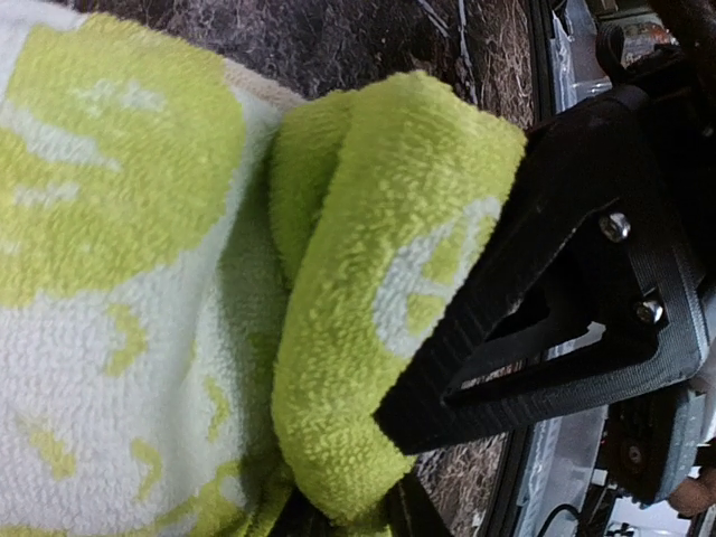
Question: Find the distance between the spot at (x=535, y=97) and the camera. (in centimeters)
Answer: 23.5 centimeters

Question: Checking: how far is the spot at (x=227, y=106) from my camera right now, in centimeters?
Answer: 6.2 centimeters

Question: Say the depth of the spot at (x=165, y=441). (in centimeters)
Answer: 5.7 centimeters

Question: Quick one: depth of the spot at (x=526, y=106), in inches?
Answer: 8.6 inches

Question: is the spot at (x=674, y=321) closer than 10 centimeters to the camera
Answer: Yep

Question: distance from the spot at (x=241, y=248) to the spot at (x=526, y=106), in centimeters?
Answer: 22.7 centimeters

